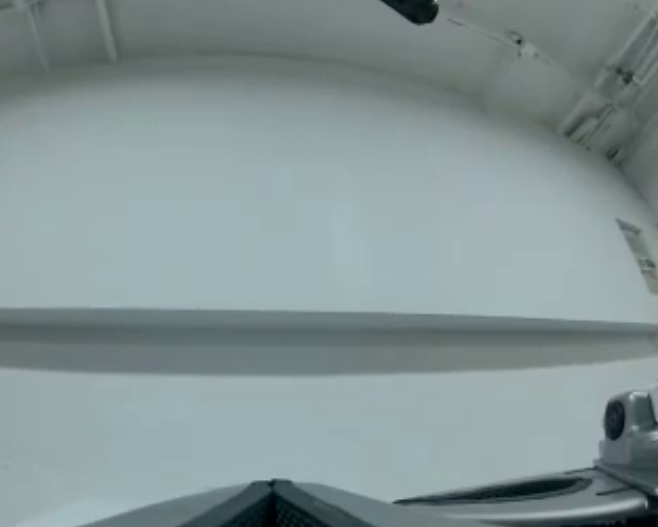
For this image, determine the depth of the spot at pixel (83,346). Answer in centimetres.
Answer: Around 74.6 cm.
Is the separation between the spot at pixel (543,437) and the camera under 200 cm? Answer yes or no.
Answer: Yes.
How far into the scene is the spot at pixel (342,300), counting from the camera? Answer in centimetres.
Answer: 90.8 cm or so.
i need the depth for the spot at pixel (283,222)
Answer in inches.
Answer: Roughly 39.5 in.
